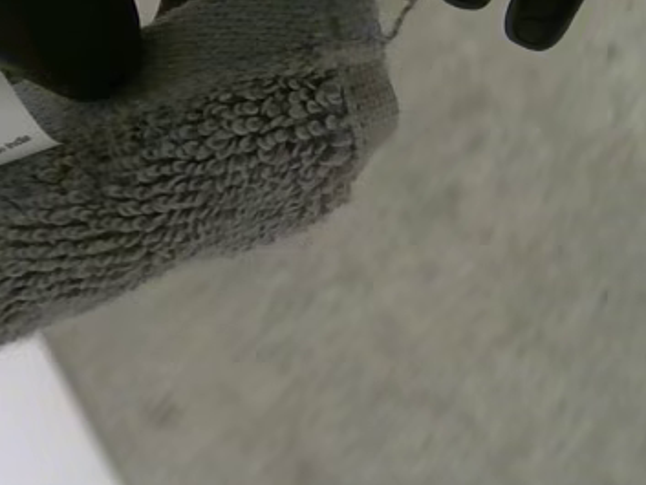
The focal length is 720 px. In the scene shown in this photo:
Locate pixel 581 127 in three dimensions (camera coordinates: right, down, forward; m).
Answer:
(0.212, -0.096, 0.615)

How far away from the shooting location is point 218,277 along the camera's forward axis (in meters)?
0.668

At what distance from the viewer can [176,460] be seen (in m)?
0.657

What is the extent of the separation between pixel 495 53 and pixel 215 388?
0.387 m

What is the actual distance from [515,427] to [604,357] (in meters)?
0.089

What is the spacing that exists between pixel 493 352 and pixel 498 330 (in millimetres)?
18

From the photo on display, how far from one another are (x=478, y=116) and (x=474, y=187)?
0.205 feet

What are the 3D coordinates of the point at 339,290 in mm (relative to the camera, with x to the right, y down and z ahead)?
(13, 41, 642)

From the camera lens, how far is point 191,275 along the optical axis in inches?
26.58

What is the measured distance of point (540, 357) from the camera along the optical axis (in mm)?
601

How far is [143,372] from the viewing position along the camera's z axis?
67.3 cm

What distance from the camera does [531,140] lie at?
2.040 ft

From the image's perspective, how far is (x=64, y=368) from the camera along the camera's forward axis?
69.1cm

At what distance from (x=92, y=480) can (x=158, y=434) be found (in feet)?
0.229

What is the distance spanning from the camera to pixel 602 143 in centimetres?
60.9

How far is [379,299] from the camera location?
634mm

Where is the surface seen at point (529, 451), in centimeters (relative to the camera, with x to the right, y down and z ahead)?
(16.2, 16.4, 59.5)

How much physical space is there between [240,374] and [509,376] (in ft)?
0.753
